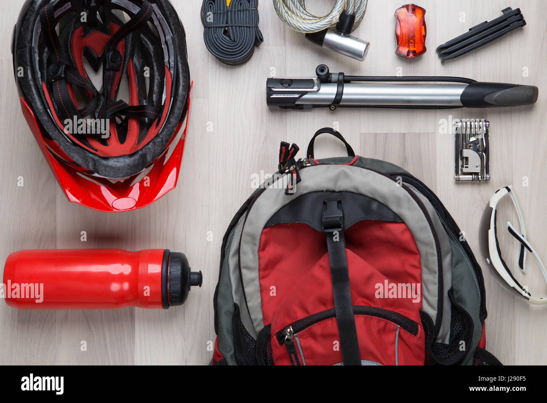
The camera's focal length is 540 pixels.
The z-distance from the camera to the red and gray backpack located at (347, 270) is 25.1 in.
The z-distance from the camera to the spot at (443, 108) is 29.0 in.
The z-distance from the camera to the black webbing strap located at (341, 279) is 25.0 in.
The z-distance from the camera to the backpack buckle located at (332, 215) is 25.0 in.
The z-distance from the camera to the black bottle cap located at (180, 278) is 26.0 in.
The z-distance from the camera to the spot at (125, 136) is 27.2 in.
